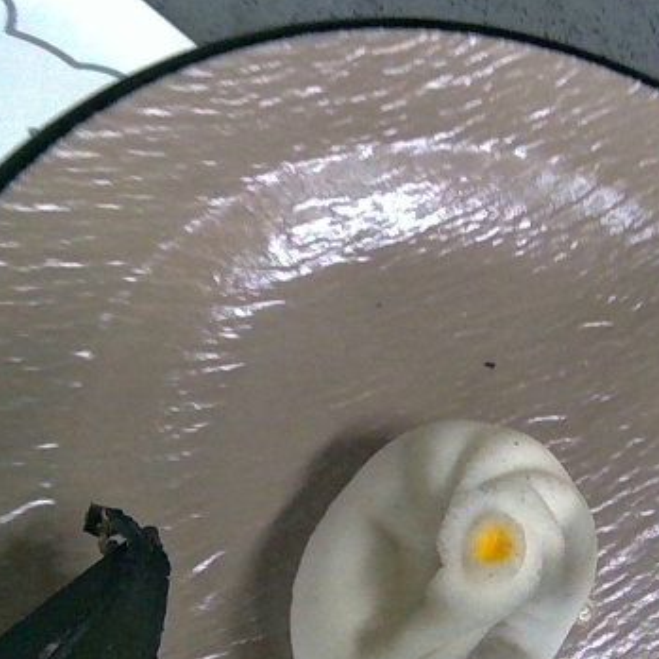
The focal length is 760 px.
The cream-white bun at <444, 586> sideways from the fingers: how far?

left 0.3 cm

For alignment with the cream-white bun at <444, 586>, how much vertical motion in the tool frame does the gripper need?

down 1.0 cm

